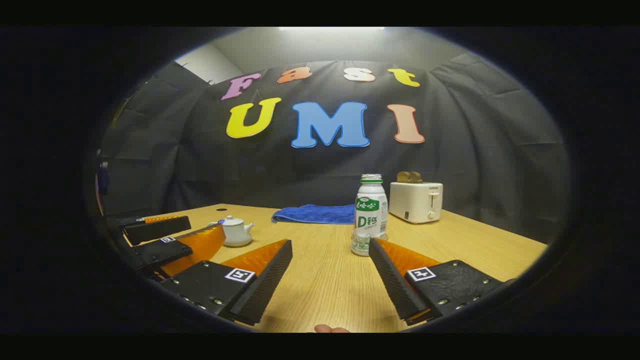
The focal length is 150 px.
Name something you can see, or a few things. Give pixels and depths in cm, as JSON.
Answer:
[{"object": "bottle", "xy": [369, 215], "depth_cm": 25.1}]

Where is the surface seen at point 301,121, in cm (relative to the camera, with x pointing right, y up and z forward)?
(-8.8, 37.8, 63.6)

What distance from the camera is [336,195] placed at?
67.2 cm

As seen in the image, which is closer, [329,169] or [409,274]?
[409,274]

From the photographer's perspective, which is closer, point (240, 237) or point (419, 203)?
point (240, 237)

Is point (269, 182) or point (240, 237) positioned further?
point (269, 182)

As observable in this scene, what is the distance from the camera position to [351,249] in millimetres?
279

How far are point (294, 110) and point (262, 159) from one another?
1.058 feet

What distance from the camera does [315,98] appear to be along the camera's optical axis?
614 millimetres

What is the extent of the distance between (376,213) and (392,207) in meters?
0.340

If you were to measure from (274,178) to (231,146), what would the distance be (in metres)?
0.360

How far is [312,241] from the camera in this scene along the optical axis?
0.341 meters

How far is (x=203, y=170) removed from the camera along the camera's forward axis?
2.116 feet

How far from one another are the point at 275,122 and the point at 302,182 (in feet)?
1.220

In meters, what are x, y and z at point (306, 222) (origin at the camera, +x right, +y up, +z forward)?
(-0.046, -0.111, 0.486)

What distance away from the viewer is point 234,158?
71.4cm

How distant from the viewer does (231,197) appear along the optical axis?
0.748 metres

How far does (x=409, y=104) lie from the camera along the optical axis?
0.565 metres
